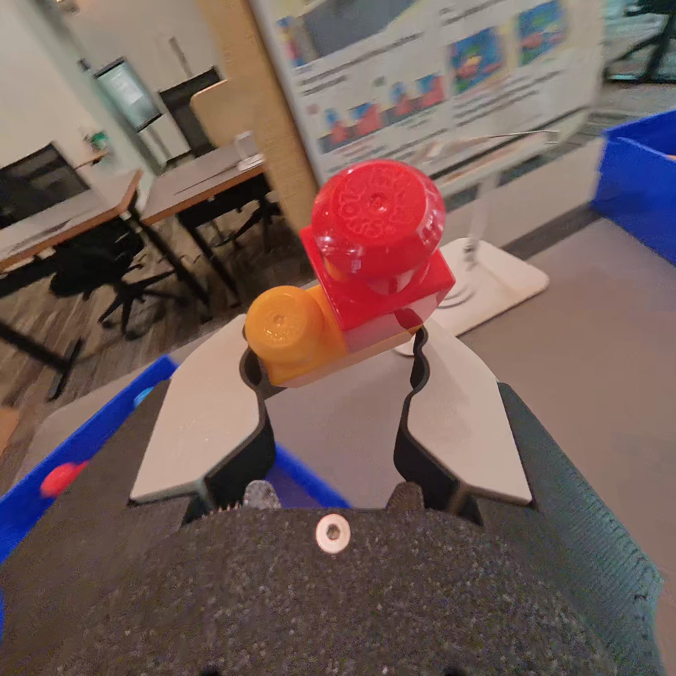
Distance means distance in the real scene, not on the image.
dist the spot at pixel 176,240 to the spot at pixel 457,102 ... 3.27m
real distance the spot at pixel 157,43 to the spot at pixel 531,256 ... 6.97m
camera-nearest of the spot at pixel 457,102 and the spot at pixel 157,43 ... The spot at pixel 457,102
the spot at pixel 601,395 camera depth ... 0.27m
camera depth of the spot at pixel 176,240 ... 2.90m
camera range to the spot at pixel 263,253 ... 2.16m
